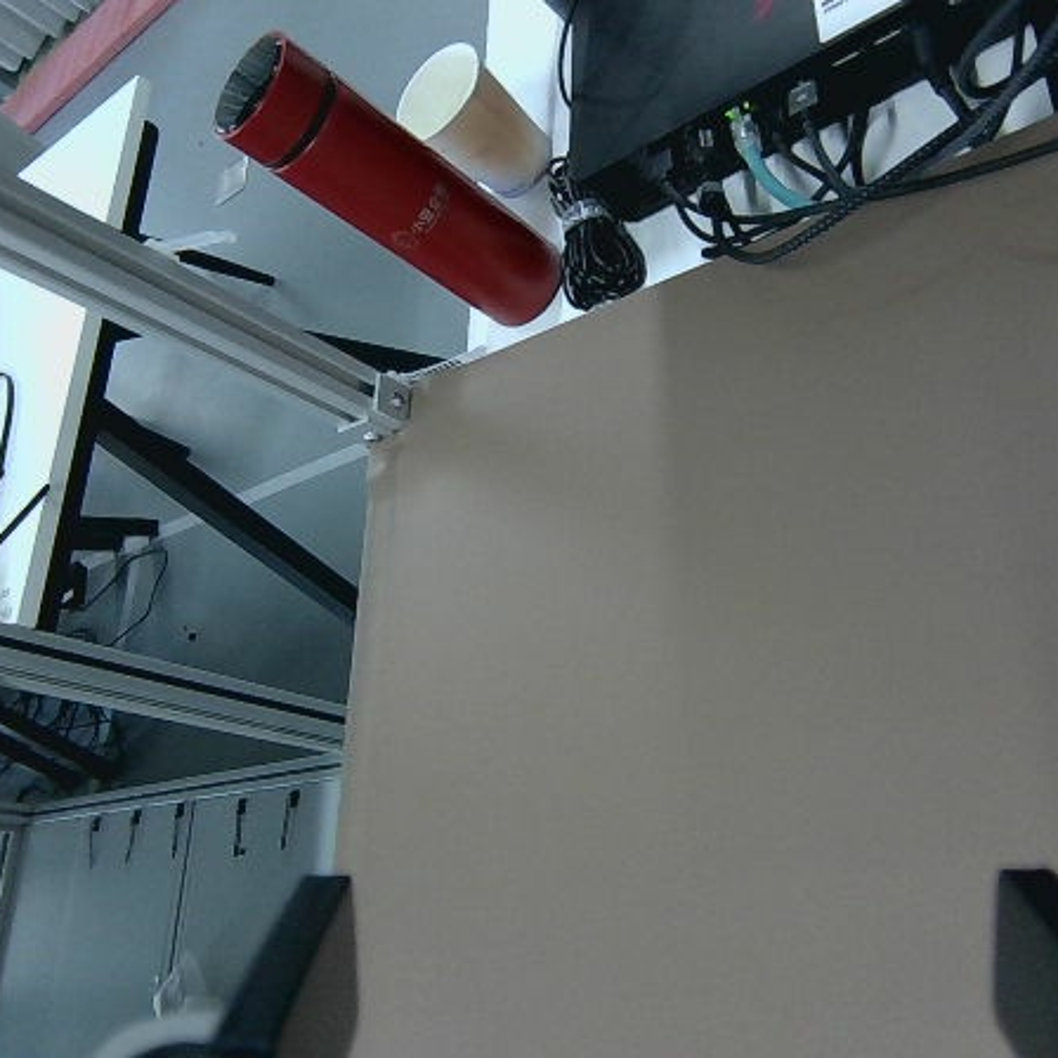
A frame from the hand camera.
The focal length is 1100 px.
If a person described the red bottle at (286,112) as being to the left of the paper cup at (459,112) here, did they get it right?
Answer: yes
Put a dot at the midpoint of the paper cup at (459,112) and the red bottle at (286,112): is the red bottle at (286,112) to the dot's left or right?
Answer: left
